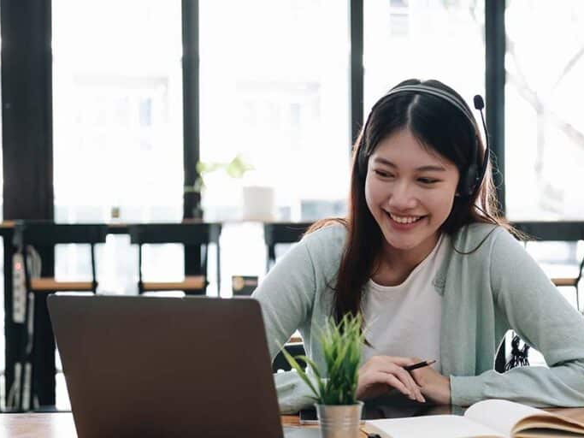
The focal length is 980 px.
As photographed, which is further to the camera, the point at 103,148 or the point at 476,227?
the point at 103,148

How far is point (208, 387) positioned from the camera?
1.06 meters

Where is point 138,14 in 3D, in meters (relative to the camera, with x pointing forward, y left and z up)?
(5.91, 0.91, 1.23)

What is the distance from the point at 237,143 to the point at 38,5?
4.55 ft

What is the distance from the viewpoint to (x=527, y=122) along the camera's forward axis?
6053 millimetres

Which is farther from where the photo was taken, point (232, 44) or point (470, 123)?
point (232, 44)

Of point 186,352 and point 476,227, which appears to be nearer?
point 186,352

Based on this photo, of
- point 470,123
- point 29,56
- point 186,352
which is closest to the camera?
point 186,352

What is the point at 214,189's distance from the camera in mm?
5764

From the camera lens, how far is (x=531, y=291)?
5.54 feet

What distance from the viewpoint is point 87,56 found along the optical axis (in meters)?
5.85

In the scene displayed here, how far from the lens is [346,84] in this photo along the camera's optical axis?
6037mm

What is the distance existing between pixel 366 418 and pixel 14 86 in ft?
15.6

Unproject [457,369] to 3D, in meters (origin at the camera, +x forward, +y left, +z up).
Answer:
(1.72, -0.29, -0.27)

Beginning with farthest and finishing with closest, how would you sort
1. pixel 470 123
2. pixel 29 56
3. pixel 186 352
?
pixel 29 56
pixel 470 123
pixel 186 352

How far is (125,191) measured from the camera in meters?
5.90

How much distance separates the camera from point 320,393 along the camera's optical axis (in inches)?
43.1

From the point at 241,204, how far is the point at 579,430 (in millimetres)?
4503

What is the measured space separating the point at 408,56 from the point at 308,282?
4.57 m

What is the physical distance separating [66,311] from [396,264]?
864 millimetres

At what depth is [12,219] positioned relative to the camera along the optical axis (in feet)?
18.6

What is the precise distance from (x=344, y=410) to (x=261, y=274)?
4.72 meters

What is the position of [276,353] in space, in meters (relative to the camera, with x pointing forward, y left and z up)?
(1.76, 0.03, -0.24)
